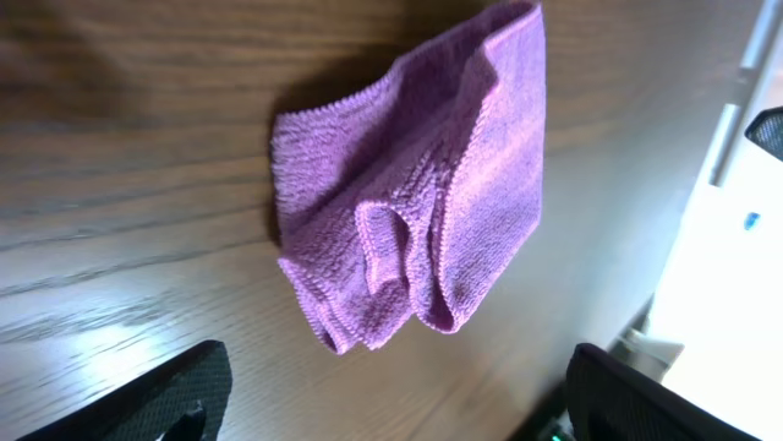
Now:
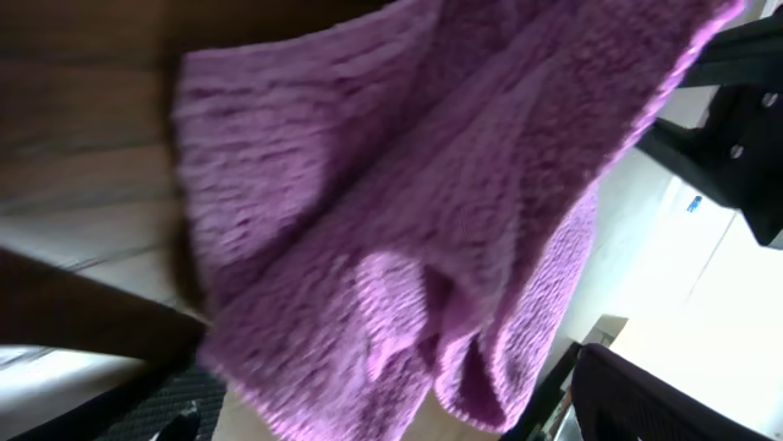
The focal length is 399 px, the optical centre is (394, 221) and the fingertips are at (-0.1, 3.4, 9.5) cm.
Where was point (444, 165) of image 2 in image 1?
[397, 162]
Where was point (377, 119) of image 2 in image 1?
[364, 142]
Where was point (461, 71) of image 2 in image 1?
[426, 111]
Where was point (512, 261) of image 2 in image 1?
[432, 210]
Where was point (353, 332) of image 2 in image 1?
[354, 248]
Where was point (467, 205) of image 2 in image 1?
[404, 179]
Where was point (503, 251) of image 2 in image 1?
[420, 201]
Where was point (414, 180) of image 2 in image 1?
[383, 170]
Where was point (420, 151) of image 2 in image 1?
[390, 156]
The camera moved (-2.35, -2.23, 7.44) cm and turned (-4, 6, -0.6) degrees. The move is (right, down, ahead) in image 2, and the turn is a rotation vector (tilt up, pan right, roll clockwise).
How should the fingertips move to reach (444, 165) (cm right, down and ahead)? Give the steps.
Same point in image 1: (397, 162)
Lens distortion: small
Without the rotation = (397, 162) rotated by (4, -6, 0.6) degrees = (356, 133)
Parallax in x = 356 - 444 = -88 px
Pixels from centre = 356 - 394 = -38 px
Depth = (focal length * move right - pixels from centre * move ahead) / parallax = (399 * (-2.35) - (-38) * 7.44) / (-88) = (-937.65 - (-282.72)) / (-88) = -654.93 / (-88) = 7.4 cm
Right of the camera = (x - centre x) * depth / focal length = (444 - 394) * 7.4 / 399 = 0.9 cm
Down from the camera = (y - centre y) * depth / focal length = (165 - 221) * 7.4 / 399 = -1.0 cm
Offset = (right, down, depth) - fingertips = (0.9, -1.0, 7.4) - (-0.1, 3.4, 9.5) = (1.0, -4.4, -2.1) cm
Between the fingers? no
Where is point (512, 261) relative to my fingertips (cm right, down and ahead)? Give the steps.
Same point in image 1: (432, 210)
Lens distortion: small
Without the rotation = (432, 210) rotated by (4, -6, 0.6) degrees = (390, 182)
Parallax in x = 390 - 512 = -122 px
Pixels from centre = 390 - 394 = -4 px
Depth = (focal length * move right - pixels from centre * move ahead) / parallax = (399 * (-2.35) - (-4) * 7.44) / (-122) = (-937.65 - (-29.76)) / (-122) = -907.89 / (-122) = 7.4 cm
Right of the camera = (x - centre x) * depth / focal length = (512 - 394) * 7.4 / 399 = 2.2 cm
Down from the camera = (y - centre y) * depth / focal length = (261 - 221) * 7.4 / 399 = 0.7 cm
Offset = (right, down, depth) - fingertips = (2.2, 0.7, 7.4) - (-0.1, 3.4, 9.5) = (2.3, -2.7, -2.1) cm
Between the fingers? no
